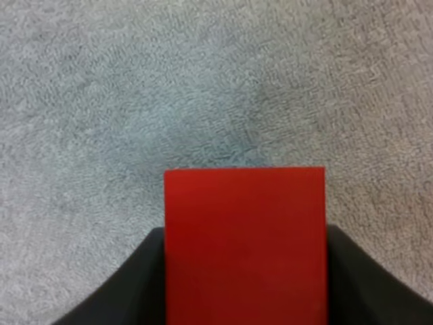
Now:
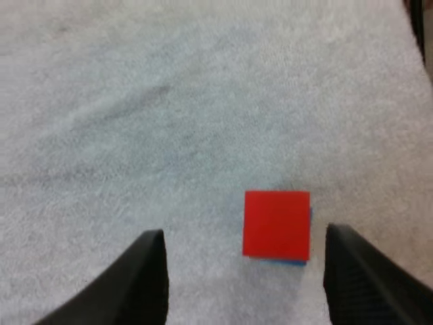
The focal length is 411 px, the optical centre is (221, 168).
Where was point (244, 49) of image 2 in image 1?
out of view
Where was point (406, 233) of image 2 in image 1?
[415, 189]
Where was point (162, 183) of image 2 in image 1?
[39, 139]
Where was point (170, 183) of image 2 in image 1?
[52, 138]
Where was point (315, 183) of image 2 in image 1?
[282, 124]
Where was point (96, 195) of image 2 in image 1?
out of view
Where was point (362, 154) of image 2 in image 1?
[351, 73]
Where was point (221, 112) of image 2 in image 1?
[122, 10]
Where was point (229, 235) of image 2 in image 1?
[157, 212]
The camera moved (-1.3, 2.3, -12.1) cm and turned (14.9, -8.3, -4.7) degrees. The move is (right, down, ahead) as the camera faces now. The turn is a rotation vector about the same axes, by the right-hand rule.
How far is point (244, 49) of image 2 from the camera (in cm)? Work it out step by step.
In image 1: out of view, so can't triangulate
Estimated depth ≈ 35.4 cm
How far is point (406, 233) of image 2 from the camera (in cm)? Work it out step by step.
In image 1: (415, 189)
Lens distortion: small
With the camera's turn undone = (415, 189) rotated by (-14.9, 8.3, 4.7) degrees = (501, 329)
Disparity in y = 329 - 233 = 96 px
Pixels from centre = 329 - 168 = 161 px
Depth = (focal length × move down - pixels from centre × move ahead) / disparity = (411 × 2.3 - 161 × (-12.1)) / 96 = (945.3 - (-1948.1)) / 96 = 2893.4 / 96 = 30.1 cm
